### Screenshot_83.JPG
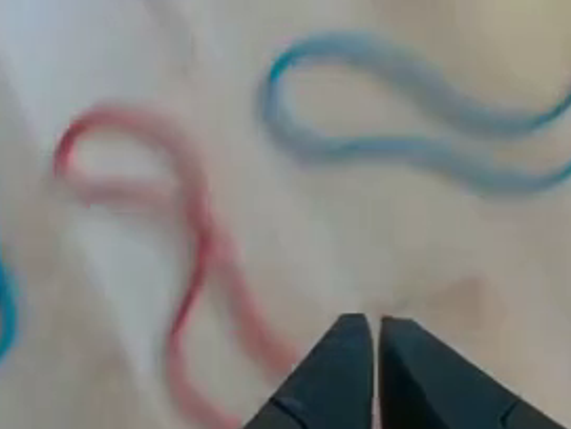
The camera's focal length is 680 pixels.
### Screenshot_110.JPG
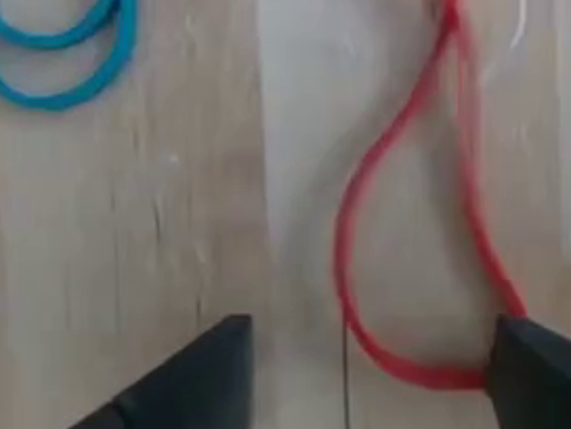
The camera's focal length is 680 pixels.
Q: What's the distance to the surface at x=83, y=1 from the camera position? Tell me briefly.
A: Somewhere near 4.4 in.
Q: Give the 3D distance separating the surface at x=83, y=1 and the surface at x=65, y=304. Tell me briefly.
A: About 1.9 in.
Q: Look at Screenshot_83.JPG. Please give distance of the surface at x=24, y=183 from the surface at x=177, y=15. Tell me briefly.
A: Approximately 2.3 in.
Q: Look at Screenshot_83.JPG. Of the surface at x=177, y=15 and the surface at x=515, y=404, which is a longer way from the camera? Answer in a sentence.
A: I think the surface at x=177, y=15.
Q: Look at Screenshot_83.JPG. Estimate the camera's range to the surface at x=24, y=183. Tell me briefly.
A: Approximately 6.8 in.
